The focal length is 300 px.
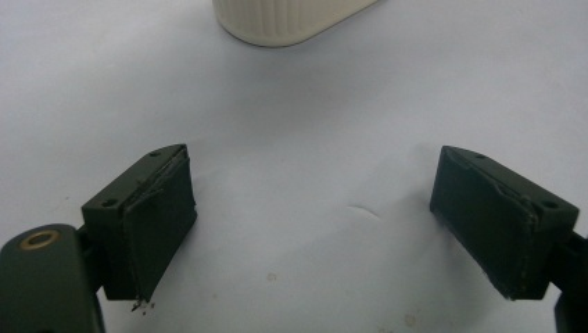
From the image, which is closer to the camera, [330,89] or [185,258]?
[185,258]

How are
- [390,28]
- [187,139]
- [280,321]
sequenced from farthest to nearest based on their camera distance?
1. [390,28]
2. [187,139]
3. [280,321]

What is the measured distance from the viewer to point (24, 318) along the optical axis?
0.150 feet

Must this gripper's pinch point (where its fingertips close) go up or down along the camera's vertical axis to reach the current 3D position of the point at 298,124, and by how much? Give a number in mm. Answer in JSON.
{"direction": "up", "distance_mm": 19}

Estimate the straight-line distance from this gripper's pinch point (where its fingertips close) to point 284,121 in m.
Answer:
0.03

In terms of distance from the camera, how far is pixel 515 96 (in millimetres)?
125

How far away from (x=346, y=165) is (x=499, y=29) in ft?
0.34

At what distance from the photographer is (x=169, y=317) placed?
91 mm

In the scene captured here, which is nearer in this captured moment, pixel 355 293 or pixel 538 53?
pixel 355 293

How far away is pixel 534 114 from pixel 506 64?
1.02 inches

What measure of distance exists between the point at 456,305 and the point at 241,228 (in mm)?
73

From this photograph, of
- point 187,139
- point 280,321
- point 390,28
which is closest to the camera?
point 280,321

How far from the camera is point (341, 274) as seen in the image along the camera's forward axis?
9.7cm

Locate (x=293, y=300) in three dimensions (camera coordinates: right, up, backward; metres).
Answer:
(0.000, -0.042, -0.094)

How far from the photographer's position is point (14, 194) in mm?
105

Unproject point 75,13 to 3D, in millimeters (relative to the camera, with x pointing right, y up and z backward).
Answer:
(-103, 72, -140)

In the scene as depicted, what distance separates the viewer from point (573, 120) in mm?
120

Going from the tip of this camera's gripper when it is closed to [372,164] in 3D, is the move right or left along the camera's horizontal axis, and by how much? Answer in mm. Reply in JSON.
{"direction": "right", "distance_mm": 19}

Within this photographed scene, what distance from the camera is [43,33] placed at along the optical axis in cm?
13.5

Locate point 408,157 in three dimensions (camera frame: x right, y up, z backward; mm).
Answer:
(43, 3, -113)

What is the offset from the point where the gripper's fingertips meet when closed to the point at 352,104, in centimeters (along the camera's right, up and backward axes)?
(1.4, 2.7, -1.0)

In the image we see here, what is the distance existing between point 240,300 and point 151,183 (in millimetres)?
47

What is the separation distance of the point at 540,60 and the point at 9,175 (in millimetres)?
219

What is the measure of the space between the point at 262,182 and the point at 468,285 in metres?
0.07

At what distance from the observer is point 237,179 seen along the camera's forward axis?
0.11 metres

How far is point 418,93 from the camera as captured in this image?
0.408 ft

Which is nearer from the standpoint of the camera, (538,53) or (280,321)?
(280,321)
